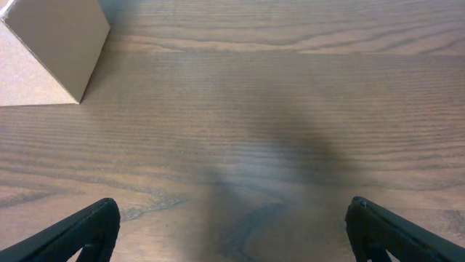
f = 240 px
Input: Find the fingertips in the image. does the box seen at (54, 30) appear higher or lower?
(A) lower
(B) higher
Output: (B) higher
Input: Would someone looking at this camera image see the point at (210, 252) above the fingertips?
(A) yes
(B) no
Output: (B) no
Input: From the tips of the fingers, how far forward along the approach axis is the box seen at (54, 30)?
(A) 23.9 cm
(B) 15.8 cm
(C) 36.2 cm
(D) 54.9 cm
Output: (B) 15.8 cm
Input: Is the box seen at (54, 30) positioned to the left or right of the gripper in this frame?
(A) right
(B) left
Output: (B) left
